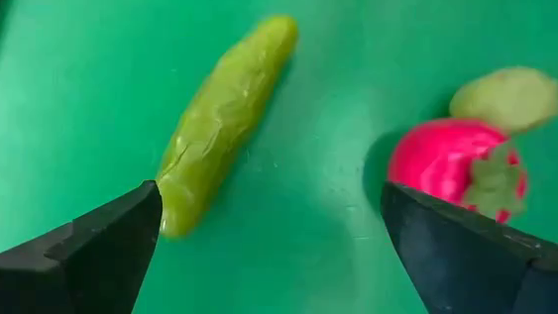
If x increases rightward in the image, is the image x of the green fruit near (220, 119) minus the image x of the pale yellow-green round fruit near (509, 99) positive or negative?
a: positive
b: negative
b
Were the green fruit near (220, 119) and the red tomato near (441, 146) swapped, would the camera then see the green fruit near (220, 119) to the left or right of the red tomato near (441, 146)?
a: left
b: right
b
For someone facing the lens head-on, which arm, left or right, could reach the pale yellow-green round fruit near (509, 99) without crossing their body?
a: right
b: left
b
